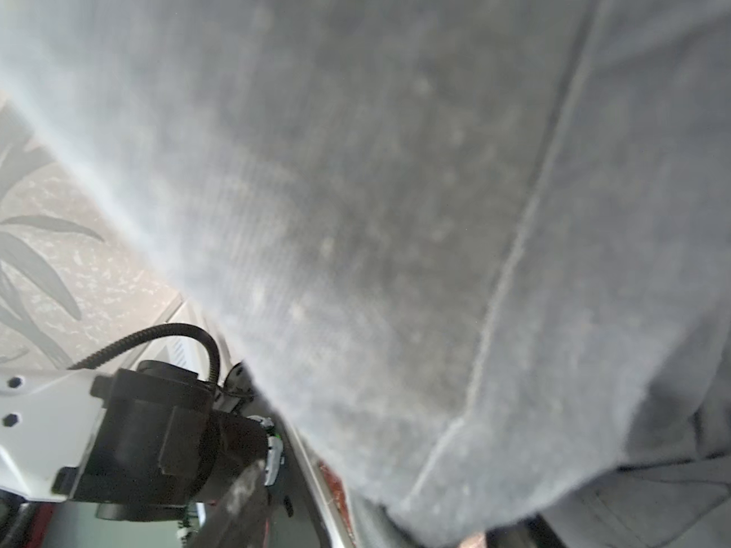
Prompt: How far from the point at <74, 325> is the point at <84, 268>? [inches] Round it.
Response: 3 inches.

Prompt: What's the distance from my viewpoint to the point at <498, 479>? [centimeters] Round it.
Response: 7 centimeters.

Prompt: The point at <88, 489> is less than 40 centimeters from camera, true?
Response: Yep.

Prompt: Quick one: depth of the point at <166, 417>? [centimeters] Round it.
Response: 24 centimeters.

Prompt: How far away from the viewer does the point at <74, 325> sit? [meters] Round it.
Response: 0.53 meters.

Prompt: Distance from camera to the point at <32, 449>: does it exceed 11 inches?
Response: Nope.

